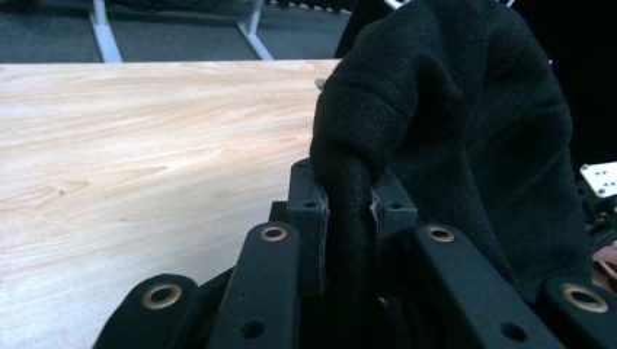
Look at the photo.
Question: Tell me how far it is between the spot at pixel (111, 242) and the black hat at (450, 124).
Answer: about 27.8 cm

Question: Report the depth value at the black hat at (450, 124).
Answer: about 11.9 cm

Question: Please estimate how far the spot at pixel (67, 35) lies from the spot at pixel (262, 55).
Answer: about 84.7 cm

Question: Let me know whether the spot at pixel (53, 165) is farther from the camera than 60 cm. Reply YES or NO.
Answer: NO

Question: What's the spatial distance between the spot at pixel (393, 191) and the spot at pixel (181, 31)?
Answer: about 183.7 cm

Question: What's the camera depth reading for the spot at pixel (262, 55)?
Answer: about 167.2 cm

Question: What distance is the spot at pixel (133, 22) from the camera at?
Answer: about 152.7 cm

